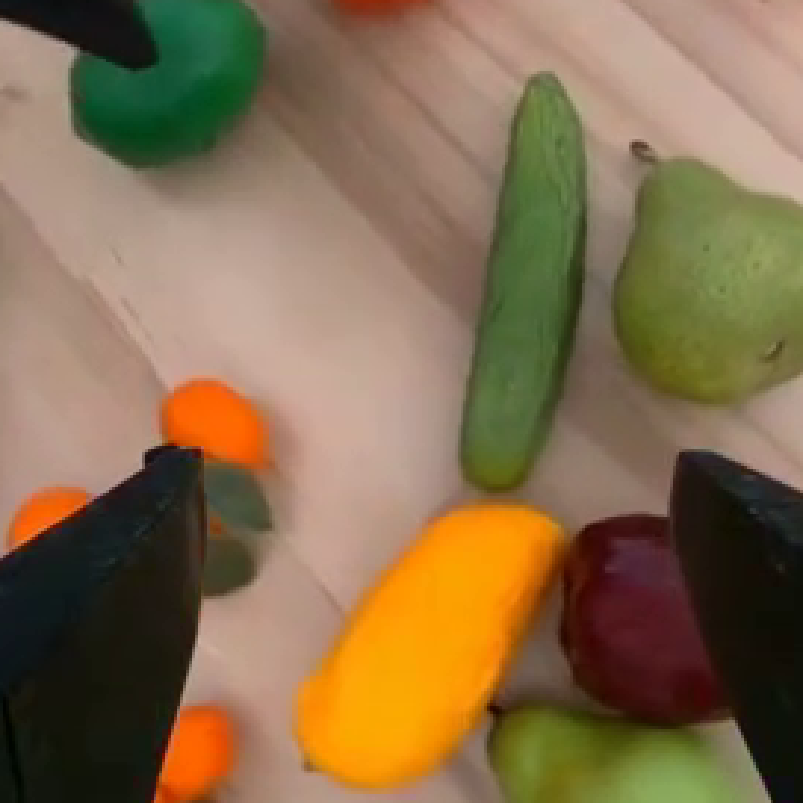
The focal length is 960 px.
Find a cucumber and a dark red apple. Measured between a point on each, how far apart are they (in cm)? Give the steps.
Cucumber: pixel (535, 252), depth ≈ 36.0 cm
Dark red apple: pixel (627, 621), depth ≈ 30.2 cm
Difference across the image ≈ 12.2 cm
Depth difference = 36.0 - 30.2 = 5.8 cm
Total distance = sqrt(difference across the image^2 + depth difference^2) = sqrt(12.2^2 + 5.8^2) = 13.5 cm
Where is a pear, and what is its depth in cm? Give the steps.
Pixel: (733, 287)
Edge pixels: (687, 396), (752, 190)
Size in pixels = sqrt((752 - 687)^2 + (396 - 190)^2) = 216 px
Actual size ≈ 7.3 cm
Depth = focal length * actual size / size in pixels = 960 * 7.3 / 216 = 32.4 cm
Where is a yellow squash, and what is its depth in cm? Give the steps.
Pixel: (400, 695)
Edge pixels: (338, 781), (525, 505)
Size in pixels = sqrt((525 - 338)^2 + (781 - 505)^2) = 333 px
Actual size ≈ 11.3 cm
Depth = focal length * actual size / size in pixels = 960 * 11.3 / 333 = 32.6 cm
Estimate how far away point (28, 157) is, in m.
0.444
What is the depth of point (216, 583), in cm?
36.8
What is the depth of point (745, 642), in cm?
9.0
